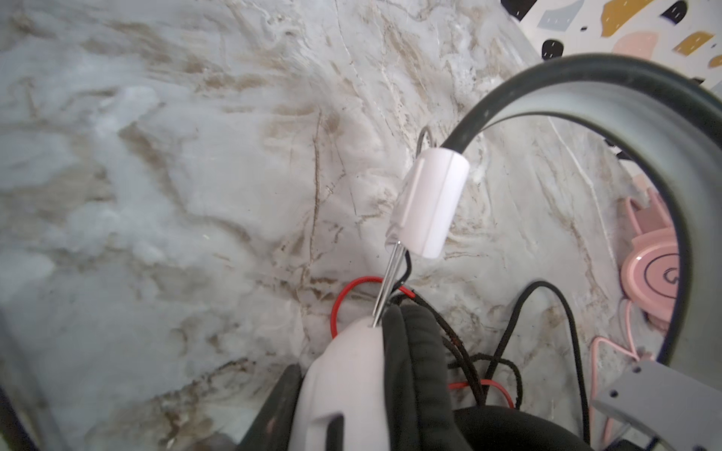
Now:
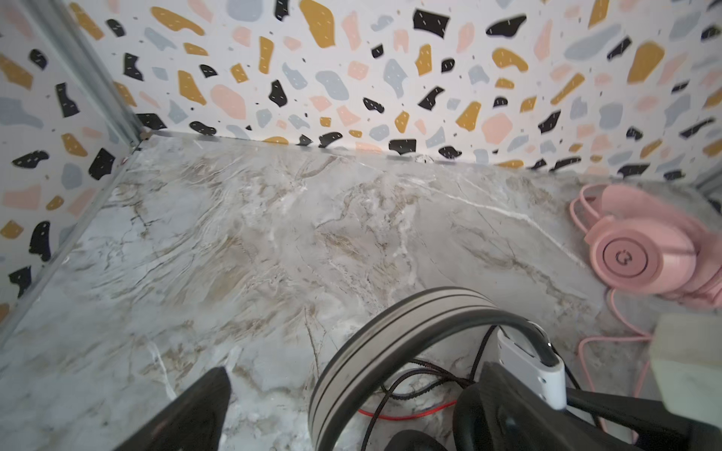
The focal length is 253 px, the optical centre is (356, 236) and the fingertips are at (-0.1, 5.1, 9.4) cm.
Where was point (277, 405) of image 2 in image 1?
[214, 253]
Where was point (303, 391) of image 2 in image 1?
[276, 250]
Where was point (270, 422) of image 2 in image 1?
[189, 280]
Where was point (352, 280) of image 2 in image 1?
[406, 122]
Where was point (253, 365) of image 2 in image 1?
[179, 150]
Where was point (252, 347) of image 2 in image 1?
[187, 113]
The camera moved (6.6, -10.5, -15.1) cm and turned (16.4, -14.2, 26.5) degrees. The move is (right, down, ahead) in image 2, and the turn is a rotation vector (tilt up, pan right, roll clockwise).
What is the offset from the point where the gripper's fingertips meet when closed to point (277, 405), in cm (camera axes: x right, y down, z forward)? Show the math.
Match in image 1: (214, 253)
Lens distortion: small
With the camera's turn undone = (214, 253) rotated by (-16.4, 14.2, -26.5) degrees = (315, 371)
Shift in x = 315 - 277 = 38 px
Pixels from centre = 315 - 356 = -41 px
Depth = (focal length × move right - pixels from centre × move ahead) / shift = (253 × 6.6 - (-41) × (-15.1)) / 38 = (1669.8 - 619.1) / 38 = 1050.7 / 38 = 27.7 cm
Right of the camera ≈ -8.6 cm
Down from the camera ≈ 17.2 cm
From the fingertips = (right, down, depth) - fingertips = (-8.6, 17.2, 27.7) - (-0.1, 5.1, 9.4) = (-8.5, 12.1, 18.3) cm
Between the fingers? no
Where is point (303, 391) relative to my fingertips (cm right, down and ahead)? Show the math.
Match in image 1: (276, 250)
Lens distortion: small
With the camera's turn undone = (276, 250) rotated by (-16.4, 14.2, -26.5) degrees = (368, 343)
Shift in x = 368 - 303 = 65 px
Pixels from centre = 368 - 356 = 12 px
Depth = (focal length × move right - pixels from centre × move ahead) / shift = (253 × 6.6 - 12 × (-15.1)) / 65 = (1669.8 - (-181.2)) / 65 = 1851 / 65 = 28.5 cm
Right of the camera ≈ -6.0 cm
Down from the camera ≈ 16.2 cm
From the fingertips = (right, down, depth) - fingertips = (-6.0, 16.2, 28.5) - (-0.1, 5.1, 9.4) = (-5.9, 11.1, 19.1) cm
Between the fingers? no
